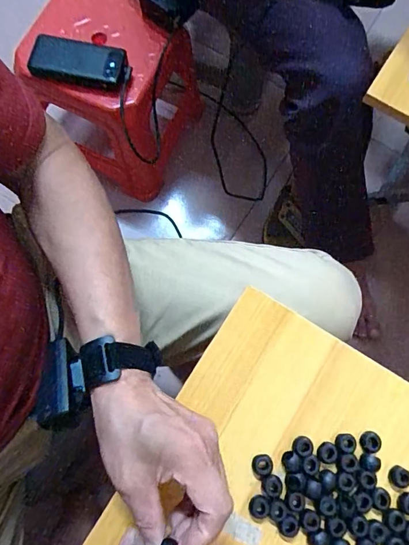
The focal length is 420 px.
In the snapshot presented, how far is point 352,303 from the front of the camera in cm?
44.6

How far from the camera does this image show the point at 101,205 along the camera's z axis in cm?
37.7

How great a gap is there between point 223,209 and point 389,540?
0.718 metres

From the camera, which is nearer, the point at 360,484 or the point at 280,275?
the point at 360,484

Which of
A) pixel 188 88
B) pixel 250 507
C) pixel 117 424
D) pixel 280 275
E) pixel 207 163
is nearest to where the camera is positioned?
pixel 117 424

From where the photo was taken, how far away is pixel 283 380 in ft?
1.311

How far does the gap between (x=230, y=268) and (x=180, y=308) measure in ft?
0.218

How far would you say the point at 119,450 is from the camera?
0.299 meters

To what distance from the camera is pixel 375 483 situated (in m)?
0.364

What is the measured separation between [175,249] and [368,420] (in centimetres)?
25.4

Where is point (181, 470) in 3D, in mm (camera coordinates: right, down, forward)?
(-15, 130, 278)

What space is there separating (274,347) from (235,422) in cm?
7.8

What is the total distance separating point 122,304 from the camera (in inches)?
13.96

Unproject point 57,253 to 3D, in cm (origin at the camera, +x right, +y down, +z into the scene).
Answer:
(-12.7, -1.7, 36.7)

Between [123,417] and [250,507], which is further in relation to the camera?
[250,507]

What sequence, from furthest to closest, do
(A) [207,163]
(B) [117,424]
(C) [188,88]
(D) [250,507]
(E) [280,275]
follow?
(A) [207,163], (C) [188,88], (E) [280,275], (D) [250,507], (B) [117,424]

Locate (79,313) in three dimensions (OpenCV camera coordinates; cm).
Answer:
(-10.4, 3.4, 35.1)

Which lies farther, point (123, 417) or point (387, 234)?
point (387, 234)

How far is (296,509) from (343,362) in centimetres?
13.4

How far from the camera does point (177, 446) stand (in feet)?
0.930

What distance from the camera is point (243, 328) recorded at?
1.335ft

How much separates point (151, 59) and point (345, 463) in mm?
737

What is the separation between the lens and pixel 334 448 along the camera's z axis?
1.220 ft
